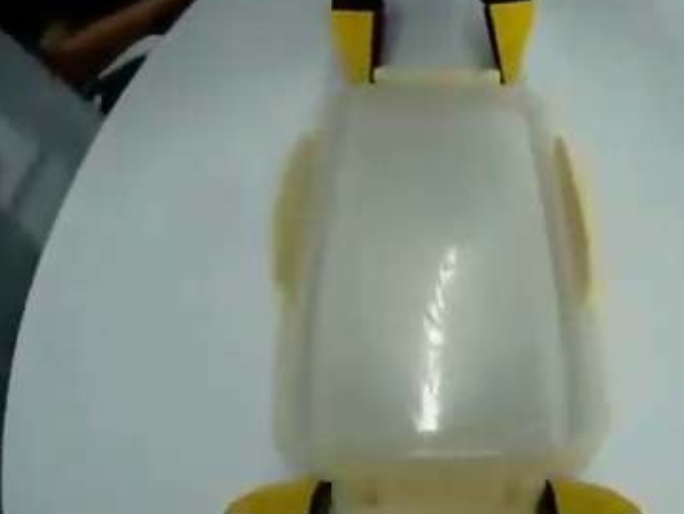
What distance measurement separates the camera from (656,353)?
0.114 metres

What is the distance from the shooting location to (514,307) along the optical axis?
134 mm

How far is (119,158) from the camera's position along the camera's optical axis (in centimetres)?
22.6

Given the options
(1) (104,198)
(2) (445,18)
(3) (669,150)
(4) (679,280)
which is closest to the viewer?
(4) (679,280)

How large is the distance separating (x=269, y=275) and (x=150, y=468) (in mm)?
94

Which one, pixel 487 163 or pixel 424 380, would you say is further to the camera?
pixel 487 163

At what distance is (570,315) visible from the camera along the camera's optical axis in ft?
0.420

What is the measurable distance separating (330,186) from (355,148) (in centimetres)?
2.5

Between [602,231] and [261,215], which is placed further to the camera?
[261,215]

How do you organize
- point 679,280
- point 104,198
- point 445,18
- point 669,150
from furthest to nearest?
point 445,18, point 104,198, point 669,150, point 679,280

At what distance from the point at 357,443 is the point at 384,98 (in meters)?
0.160

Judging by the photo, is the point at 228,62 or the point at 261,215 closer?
the point at 261,215

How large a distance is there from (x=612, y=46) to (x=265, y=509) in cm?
30.6

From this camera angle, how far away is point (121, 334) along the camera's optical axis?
16.5 cm

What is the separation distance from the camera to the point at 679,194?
5.59 inches

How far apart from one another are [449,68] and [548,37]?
8.1cm

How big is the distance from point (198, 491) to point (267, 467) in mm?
32

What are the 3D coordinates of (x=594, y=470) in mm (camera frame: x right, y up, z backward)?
(81, -71, -101)

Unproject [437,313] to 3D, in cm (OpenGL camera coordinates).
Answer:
(3.4, -2.0, -13.9)

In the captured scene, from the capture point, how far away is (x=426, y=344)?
13.5 cm

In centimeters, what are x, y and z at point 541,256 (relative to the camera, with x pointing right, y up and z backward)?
(7.5, 0.1, -14.1)

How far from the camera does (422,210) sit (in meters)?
0.156

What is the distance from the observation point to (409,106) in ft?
0.622
